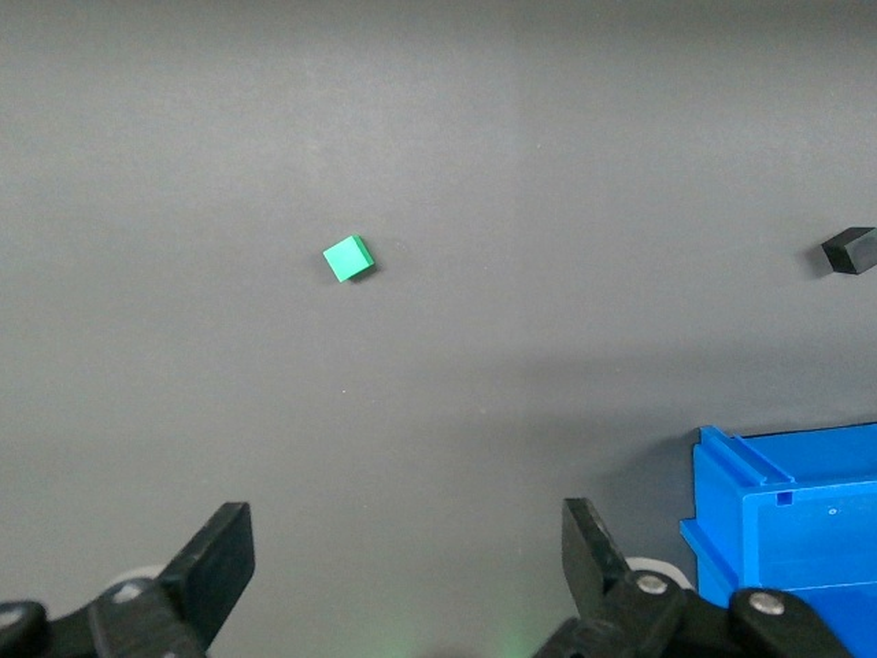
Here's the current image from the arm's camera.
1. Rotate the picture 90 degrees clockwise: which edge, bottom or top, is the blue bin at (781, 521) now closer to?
bottom
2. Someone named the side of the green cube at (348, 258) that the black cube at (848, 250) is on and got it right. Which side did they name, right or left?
right
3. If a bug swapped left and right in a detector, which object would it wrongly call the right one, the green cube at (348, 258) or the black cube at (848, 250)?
the green cube
